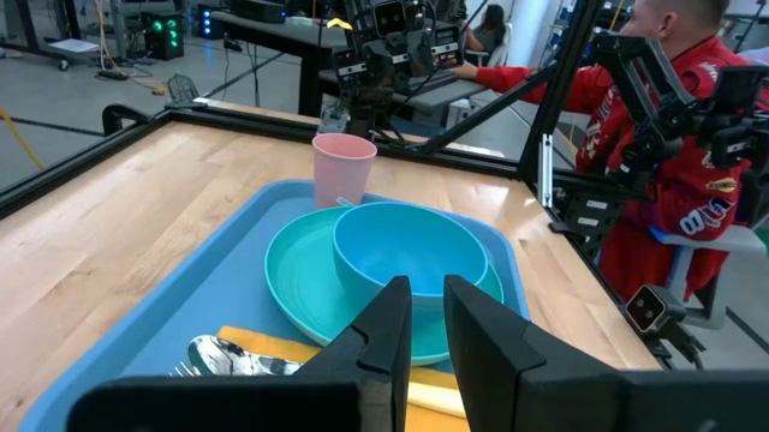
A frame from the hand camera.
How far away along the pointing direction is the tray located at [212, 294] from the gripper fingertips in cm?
24.4 centimetres.
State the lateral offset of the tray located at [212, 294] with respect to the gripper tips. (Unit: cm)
About 18.8 centimetres to the left, I think.
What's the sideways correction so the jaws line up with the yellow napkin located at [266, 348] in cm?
Estimate: 11.6 centimetres to the left.
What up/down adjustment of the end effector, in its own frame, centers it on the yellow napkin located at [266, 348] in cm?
Just 16.5 centimetres down.
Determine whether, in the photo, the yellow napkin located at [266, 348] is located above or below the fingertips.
In the photo, the yellow napkin located at [266, 348] is below the fingertips.
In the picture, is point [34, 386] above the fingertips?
No.
